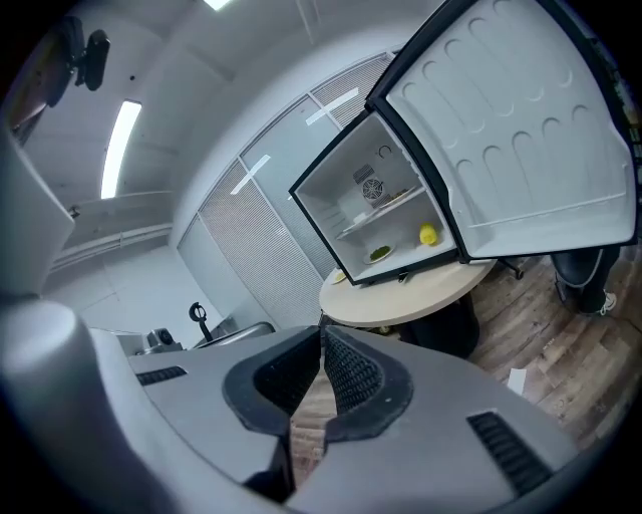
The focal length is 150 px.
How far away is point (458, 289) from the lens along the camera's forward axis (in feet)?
0.91

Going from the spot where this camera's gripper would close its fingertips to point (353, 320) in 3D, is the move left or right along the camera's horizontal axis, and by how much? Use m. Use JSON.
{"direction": "right", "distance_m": 0.105}

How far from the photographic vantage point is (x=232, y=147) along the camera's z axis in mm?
1522

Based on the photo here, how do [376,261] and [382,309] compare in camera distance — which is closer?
[382,309]

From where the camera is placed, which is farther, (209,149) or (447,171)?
(209,149)

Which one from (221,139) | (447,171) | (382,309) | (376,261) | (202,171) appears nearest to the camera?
(447,171)

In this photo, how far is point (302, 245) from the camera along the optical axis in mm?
1673

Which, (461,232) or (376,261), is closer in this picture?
(461,232)

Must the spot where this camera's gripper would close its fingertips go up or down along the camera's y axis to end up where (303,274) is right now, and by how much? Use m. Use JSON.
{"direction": "down", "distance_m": 0.186}

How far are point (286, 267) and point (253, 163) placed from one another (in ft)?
4.33

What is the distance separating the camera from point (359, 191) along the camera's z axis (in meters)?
0.61

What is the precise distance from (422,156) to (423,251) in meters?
0.28

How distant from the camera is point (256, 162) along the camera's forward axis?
5.036ft

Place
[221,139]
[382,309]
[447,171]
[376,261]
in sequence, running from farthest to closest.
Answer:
[221,139] → [376,261] → [382,309] → [447,171]

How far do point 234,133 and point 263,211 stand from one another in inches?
45.02

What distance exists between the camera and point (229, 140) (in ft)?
4.92

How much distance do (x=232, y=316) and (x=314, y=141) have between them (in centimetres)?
288.6

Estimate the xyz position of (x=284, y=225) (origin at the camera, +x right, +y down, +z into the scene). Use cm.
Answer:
(-42.4, -32.6, 166.0)

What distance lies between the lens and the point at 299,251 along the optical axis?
1694 millimetres

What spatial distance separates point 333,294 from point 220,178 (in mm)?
2107

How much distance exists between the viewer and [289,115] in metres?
1.30

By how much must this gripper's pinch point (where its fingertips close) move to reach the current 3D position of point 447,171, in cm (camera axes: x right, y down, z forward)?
(25.4, -21.6, 11.8)

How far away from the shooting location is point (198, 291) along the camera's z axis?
231.0 centimetres

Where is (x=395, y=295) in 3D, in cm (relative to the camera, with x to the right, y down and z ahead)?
(22.2, 12.5, 42.2)

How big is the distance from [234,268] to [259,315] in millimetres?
810

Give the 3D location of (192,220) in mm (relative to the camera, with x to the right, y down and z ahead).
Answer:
(-2134, -557, 2010)

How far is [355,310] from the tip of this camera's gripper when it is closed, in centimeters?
42.3
